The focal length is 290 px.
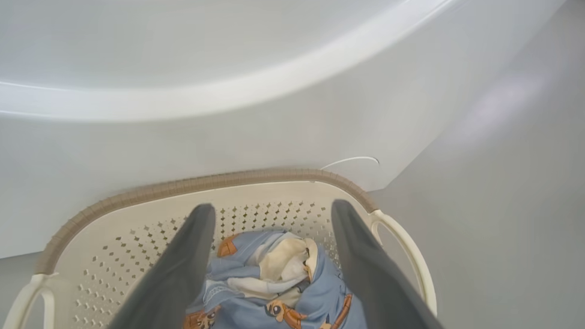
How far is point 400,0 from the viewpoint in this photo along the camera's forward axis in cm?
19.9

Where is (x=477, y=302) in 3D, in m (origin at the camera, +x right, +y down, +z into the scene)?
(0.259, 0.194, 0.403)

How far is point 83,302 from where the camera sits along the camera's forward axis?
234mm

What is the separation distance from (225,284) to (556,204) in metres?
0.632

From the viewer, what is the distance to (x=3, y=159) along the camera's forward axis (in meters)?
0.183

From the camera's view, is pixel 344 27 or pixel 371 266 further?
pixel 344 27

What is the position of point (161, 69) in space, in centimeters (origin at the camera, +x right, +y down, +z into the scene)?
(-8.5, -6.2, 19.0)

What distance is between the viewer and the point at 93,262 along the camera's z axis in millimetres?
248

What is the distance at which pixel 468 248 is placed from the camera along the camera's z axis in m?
0.455

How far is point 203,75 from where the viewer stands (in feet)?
0.662

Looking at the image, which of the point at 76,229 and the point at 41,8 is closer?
the point at 41,8

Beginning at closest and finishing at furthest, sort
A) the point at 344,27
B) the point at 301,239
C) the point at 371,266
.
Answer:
the point at 371,266 → the point at 344,27 → the point at 301,239

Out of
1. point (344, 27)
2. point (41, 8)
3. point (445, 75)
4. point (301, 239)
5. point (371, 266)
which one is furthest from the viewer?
point (301, 239)

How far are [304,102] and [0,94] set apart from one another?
0.633ft

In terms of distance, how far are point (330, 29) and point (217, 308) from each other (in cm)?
26.8

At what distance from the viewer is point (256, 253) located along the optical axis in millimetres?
328

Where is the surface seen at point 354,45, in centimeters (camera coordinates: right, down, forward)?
(4.4, -8.4, 21.3)

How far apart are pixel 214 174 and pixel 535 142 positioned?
72.9 cm

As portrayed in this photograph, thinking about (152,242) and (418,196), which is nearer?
(152,242)

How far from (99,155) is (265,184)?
145 millimetres

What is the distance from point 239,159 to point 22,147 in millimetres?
155

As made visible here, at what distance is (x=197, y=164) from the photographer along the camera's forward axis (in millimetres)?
254

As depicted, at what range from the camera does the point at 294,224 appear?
36.0 centimetres
